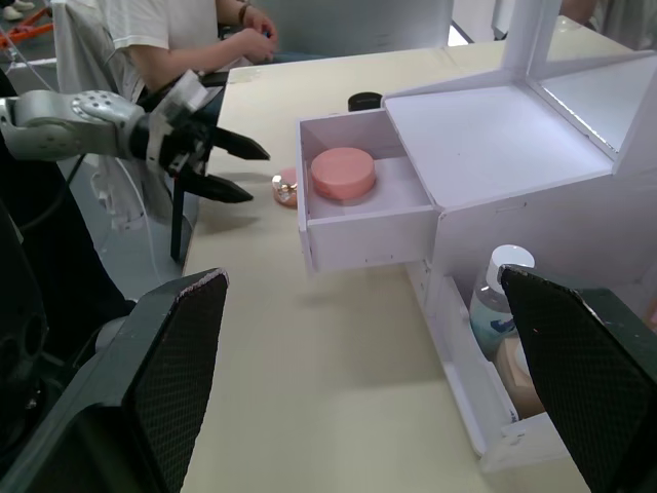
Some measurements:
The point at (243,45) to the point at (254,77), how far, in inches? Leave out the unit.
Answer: 14.4
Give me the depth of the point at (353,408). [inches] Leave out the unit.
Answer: 11.3
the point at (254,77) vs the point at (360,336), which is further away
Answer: point at (254,77)
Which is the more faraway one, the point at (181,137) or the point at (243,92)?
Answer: point at (243,92)
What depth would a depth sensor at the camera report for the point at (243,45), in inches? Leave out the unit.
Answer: 39.2
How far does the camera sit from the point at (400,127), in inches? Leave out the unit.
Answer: 12.6
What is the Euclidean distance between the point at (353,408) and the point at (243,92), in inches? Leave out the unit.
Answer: 21.7
